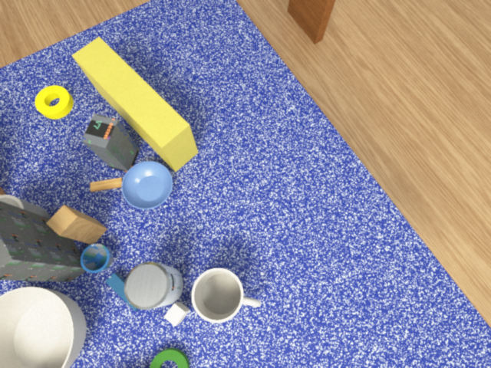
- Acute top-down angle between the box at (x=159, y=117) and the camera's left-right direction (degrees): 46
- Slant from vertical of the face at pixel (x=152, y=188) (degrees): 90
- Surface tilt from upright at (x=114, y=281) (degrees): 89
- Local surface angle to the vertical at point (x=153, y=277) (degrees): 90
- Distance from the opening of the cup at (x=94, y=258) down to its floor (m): 0.03
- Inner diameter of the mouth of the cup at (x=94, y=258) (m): 0.04
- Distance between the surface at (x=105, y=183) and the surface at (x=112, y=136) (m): 0.13
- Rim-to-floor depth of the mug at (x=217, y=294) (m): 0.09
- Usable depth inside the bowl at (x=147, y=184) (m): 0.02
